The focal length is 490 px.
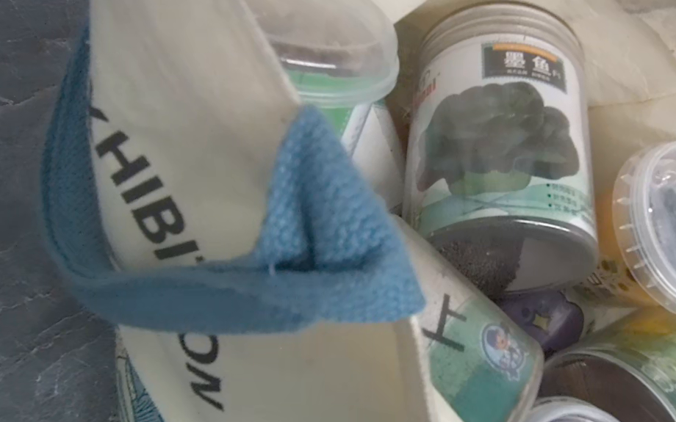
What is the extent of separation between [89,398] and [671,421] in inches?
9.52

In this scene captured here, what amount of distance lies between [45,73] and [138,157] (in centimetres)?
20.7

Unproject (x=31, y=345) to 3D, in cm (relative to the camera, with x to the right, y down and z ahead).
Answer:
(-12.8, 5.5, 24.4)

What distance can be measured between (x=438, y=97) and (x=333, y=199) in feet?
0.43

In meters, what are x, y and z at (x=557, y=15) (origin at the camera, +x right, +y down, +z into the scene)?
(0.094, -0.078, 0.198)

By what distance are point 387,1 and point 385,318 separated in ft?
0.46

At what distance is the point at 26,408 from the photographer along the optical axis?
0.24m

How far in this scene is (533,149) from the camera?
0.17 m

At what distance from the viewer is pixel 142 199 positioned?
11.7 centimetres

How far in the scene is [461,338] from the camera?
156 mm

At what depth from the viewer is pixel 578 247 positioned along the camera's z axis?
0.18 metres

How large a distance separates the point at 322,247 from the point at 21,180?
0.23 metres

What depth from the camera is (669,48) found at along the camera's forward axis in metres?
0.20

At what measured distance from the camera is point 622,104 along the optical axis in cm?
21.9

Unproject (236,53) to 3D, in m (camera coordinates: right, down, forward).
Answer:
(-0.016, -0.024, 0.086)

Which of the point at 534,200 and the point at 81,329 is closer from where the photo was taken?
the point at 534,200

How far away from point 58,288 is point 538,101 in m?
0.23

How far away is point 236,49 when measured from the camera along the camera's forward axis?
8.6 centimetres

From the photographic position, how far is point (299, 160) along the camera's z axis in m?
0.08
